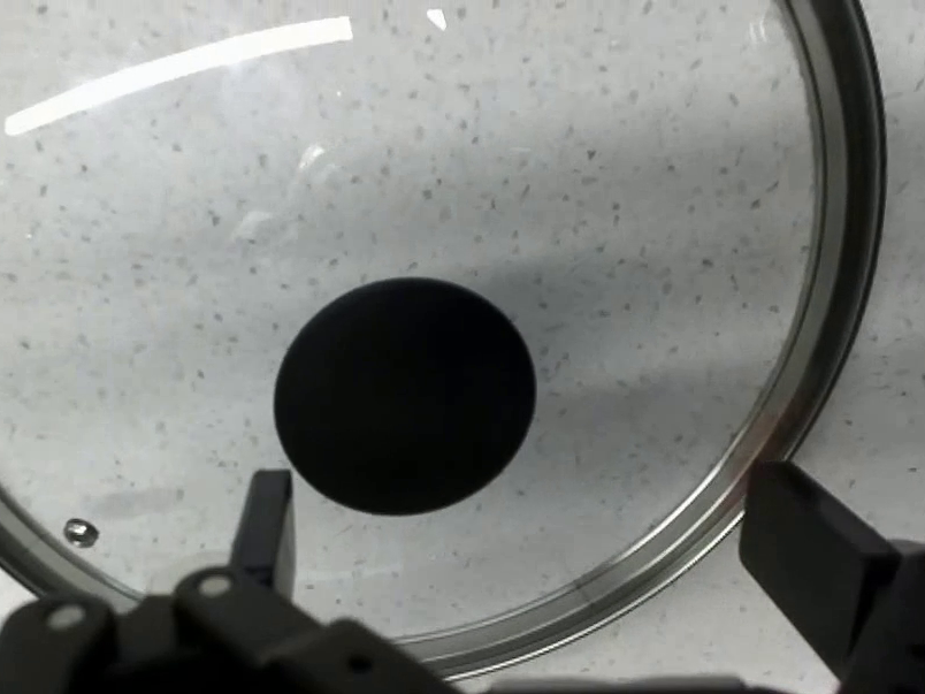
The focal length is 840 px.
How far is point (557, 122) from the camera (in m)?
0.224
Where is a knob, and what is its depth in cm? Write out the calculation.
Position in the image: (405, 397)
Opposite edges: (274, 396), (535, 396)
Span in the image = 535 - 274 = 261 px
Real span ~ 5.7 cm
Depth = focal length * real span / span in the image = 840 * 5.7 / 261 = 18.3 cm
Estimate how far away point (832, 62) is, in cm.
21.3
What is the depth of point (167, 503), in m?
0.269
